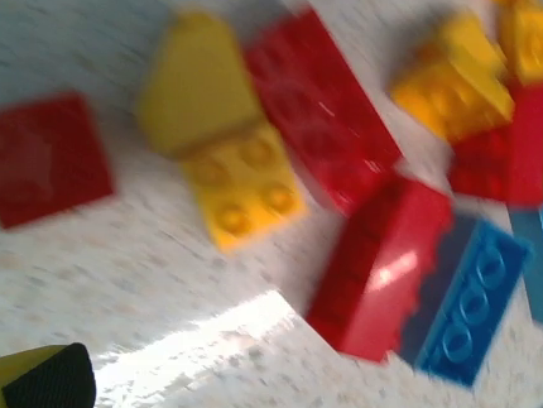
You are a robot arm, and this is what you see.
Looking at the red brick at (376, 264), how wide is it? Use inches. About 1.4 inches.
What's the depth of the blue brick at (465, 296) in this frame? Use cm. About 19.0 centimetres.
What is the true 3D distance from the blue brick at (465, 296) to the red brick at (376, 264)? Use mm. They're about 49 millimetres apart.
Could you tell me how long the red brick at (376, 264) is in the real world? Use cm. around 6.2 centimetres
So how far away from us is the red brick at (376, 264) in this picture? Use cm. It's about 16.4 centimetres away.
